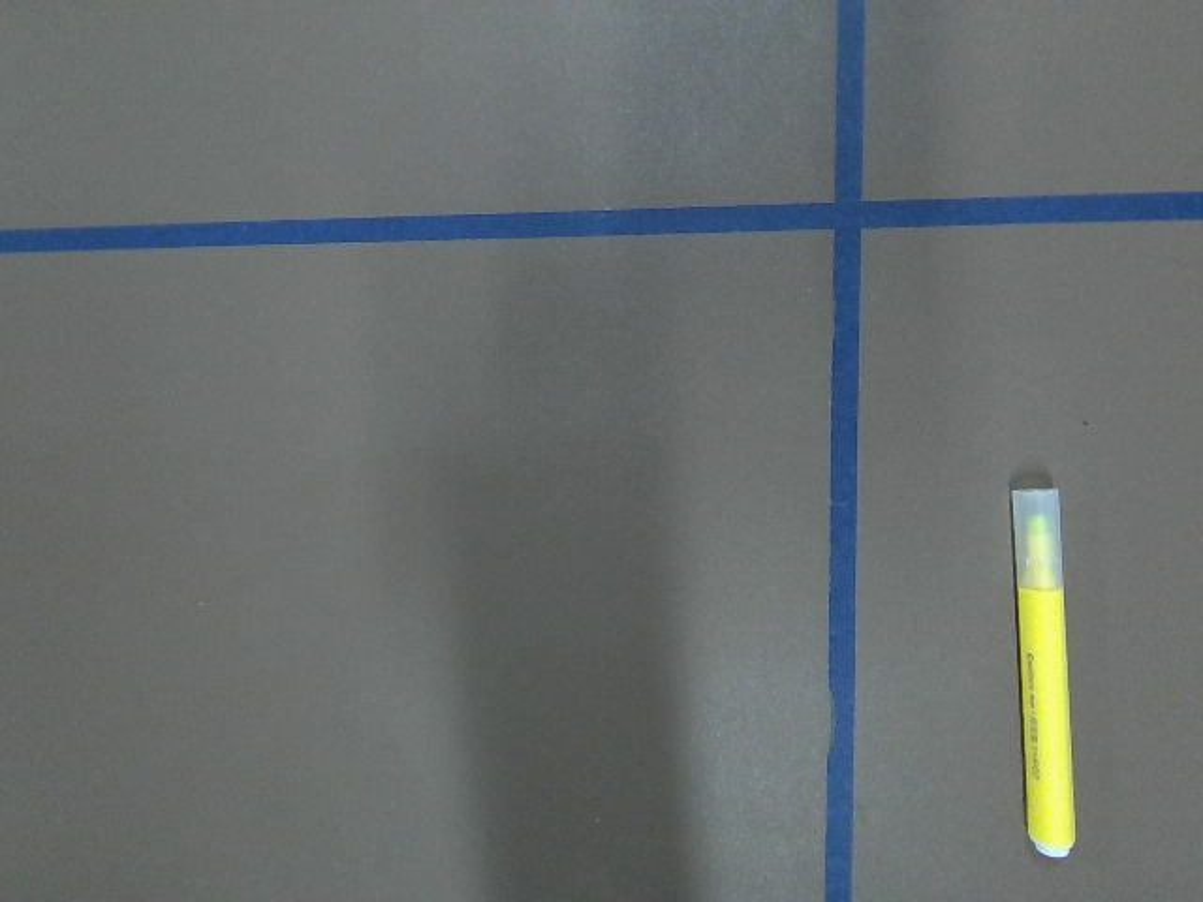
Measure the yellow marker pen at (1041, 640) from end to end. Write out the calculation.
Physical size: about 13.8 cm
Opposite edges: (1034, 485), (1052, 857)
Size in the image = sqrt((1052 - 1034)^2 + (857 - 485)^2) = 372 px
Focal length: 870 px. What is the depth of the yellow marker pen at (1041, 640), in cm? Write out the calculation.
Depth = focal length * physical size / size in the image = 870 * 13.8 / 372 = 32.3 cm
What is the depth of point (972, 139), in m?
0.324
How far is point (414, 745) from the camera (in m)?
0.363
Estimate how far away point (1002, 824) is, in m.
0.332
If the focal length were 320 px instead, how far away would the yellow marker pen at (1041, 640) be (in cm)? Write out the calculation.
Depth = focal length * physical size / size in the image = 320 * 13.8 / 372 = 11.9 cm
